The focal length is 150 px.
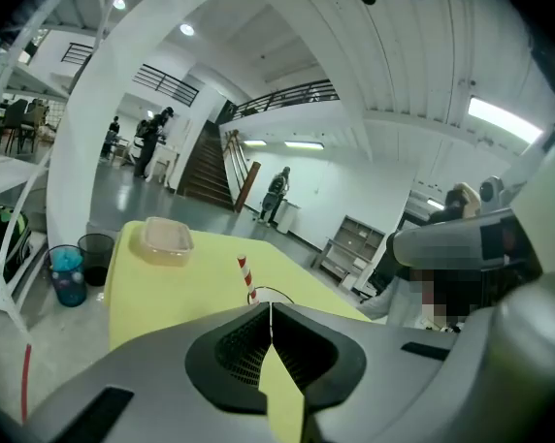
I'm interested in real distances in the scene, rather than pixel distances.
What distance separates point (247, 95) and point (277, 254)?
8.141 metres

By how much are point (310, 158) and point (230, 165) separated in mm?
2346

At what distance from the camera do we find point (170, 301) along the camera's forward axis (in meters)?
0.190

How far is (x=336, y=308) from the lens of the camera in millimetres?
431

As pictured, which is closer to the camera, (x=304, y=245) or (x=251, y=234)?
(x=251, y=234)

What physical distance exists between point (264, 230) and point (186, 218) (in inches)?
63.63

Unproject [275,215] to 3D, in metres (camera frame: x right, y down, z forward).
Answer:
(-0.059, -0.145, 3.597)

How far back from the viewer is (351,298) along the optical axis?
2267mm

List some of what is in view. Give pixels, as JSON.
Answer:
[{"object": "red-and-white striped straw", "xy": [244, 270]}]

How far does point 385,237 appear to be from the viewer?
245.6 cm

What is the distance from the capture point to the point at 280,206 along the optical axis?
3746 mm

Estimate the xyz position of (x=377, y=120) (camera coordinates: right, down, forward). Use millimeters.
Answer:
(1526, -1540, 1752)

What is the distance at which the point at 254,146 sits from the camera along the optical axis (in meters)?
5.346

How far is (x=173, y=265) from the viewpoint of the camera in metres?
0.265

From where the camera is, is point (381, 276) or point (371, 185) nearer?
point (381, 276)

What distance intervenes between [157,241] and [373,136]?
340.0 centimetres

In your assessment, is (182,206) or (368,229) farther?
(368,229)

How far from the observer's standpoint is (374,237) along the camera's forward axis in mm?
2547
